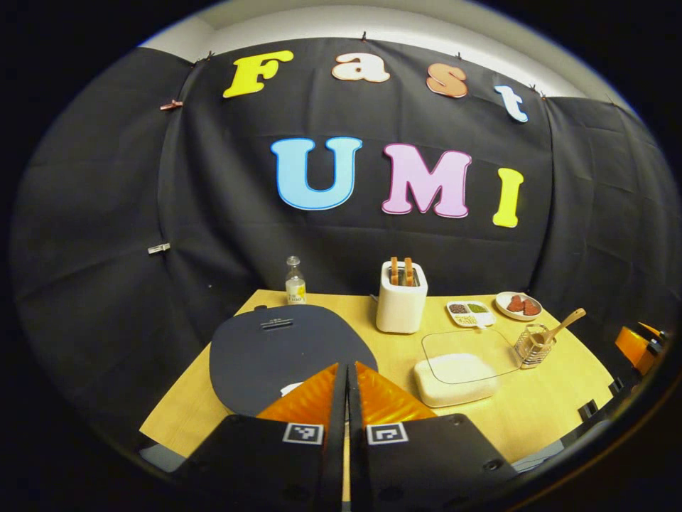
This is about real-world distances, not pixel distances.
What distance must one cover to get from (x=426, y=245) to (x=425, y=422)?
833 mm

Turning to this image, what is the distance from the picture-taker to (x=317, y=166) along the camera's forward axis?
0.758m

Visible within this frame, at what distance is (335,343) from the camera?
29.8 centimetres

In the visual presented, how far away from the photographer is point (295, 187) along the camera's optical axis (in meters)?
0.779

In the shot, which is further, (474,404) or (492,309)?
(492,309)

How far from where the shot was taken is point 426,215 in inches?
31.35

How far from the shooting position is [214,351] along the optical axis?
0.826ft

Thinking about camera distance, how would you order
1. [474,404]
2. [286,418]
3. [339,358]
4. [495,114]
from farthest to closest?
[495,114]
[474,404]
[339,358]
[286,418]

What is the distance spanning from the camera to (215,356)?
9.55 inches

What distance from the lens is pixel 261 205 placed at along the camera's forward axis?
31.27 inches

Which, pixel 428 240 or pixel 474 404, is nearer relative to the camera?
pixel 474 404

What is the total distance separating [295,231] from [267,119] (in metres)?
0.528

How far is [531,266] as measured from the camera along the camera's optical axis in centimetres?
84.0

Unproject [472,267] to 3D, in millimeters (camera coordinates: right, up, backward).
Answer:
(557, -54, -845)

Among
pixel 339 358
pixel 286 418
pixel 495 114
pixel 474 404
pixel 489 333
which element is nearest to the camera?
pixel 286 418

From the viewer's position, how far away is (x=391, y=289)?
55.9 centimetres

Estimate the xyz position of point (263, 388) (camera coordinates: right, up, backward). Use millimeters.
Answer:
(-90, -170, -207)

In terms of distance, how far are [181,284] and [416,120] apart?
121.7 centimetres

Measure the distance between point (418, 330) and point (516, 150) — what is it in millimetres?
958

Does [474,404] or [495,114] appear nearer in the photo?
[474,404]

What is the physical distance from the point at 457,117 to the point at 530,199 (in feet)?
1.736

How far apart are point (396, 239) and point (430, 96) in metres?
0.704

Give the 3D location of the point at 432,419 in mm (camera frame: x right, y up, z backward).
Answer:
(35, -73, -61)
